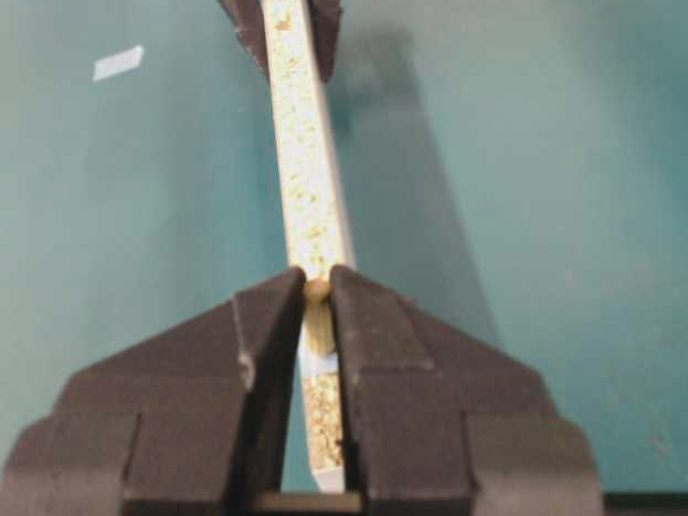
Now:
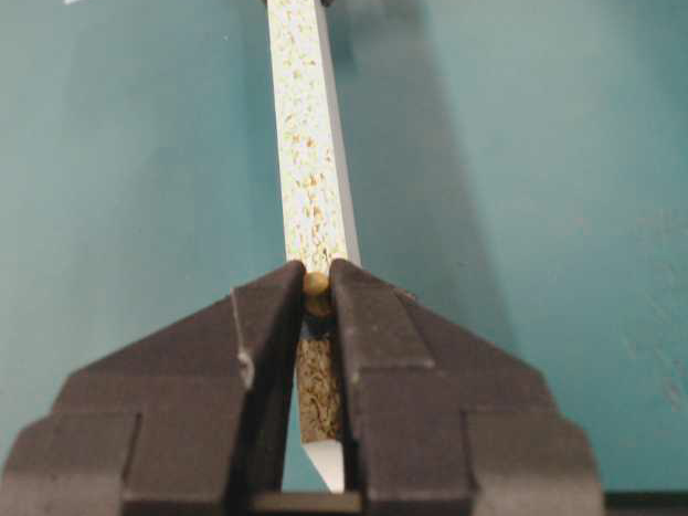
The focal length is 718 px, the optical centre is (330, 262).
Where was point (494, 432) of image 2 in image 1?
on the gripper
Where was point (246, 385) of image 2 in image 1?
on the gripper
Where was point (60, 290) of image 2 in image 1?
hidden
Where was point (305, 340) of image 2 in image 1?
moved
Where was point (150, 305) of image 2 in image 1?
hidden
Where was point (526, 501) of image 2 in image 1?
on the gripper
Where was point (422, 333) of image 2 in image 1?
on the gripper
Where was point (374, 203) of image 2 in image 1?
hidden
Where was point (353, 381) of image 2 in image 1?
on the gripper
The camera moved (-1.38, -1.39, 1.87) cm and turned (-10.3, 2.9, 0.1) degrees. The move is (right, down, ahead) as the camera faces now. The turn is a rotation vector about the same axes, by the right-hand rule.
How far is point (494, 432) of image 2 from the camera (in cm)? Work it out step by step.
Same point in image 1: it moves with the camera, so can't triangulate
Depth by eye ≈ 7.8 cm
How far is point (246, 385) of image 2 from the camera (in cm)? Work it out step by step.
Same point in image 1: it moves with the camera, so can't triangulate
Depth by eye ≈ 9.5 cm
